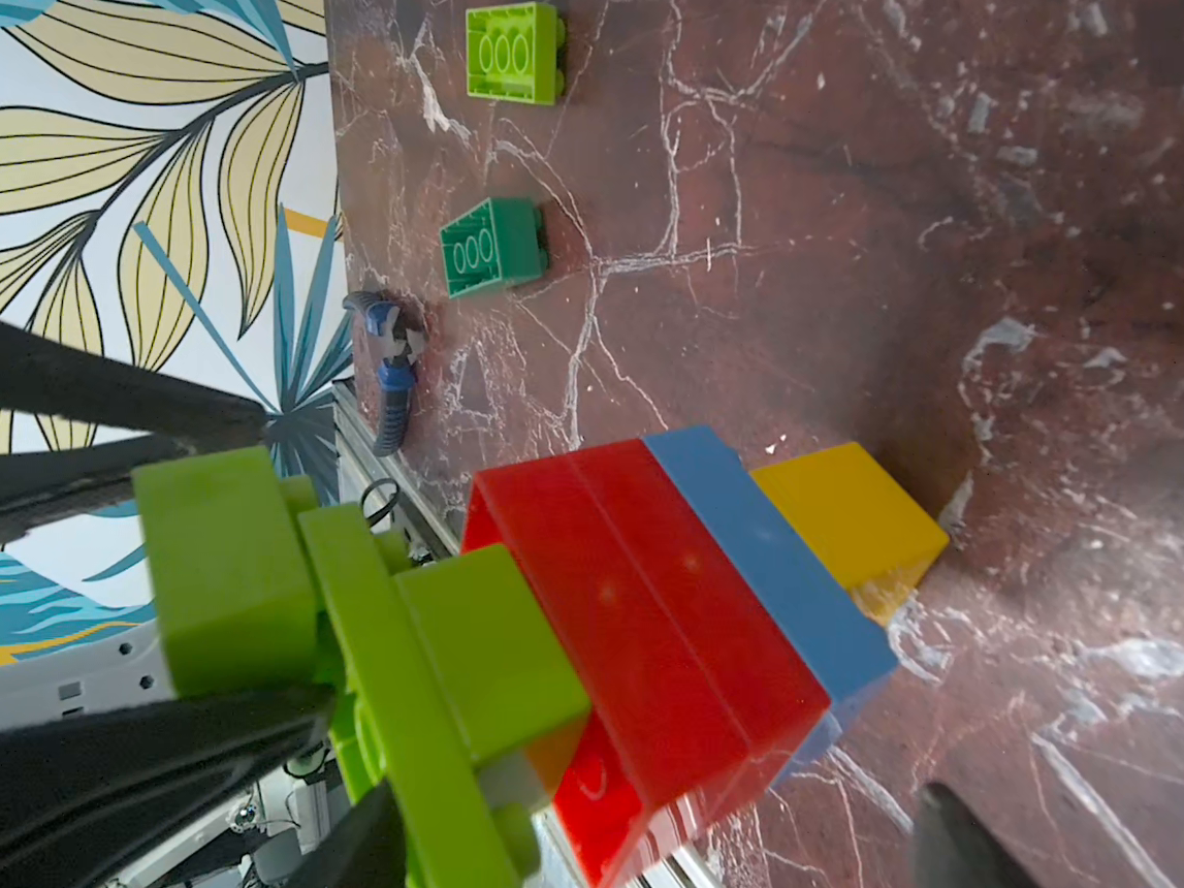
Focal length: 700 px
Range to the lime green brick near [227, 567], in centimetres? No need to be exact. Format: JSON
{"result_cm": 10}
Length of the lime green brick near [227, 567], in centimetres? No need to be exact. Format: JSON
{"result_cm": 4}
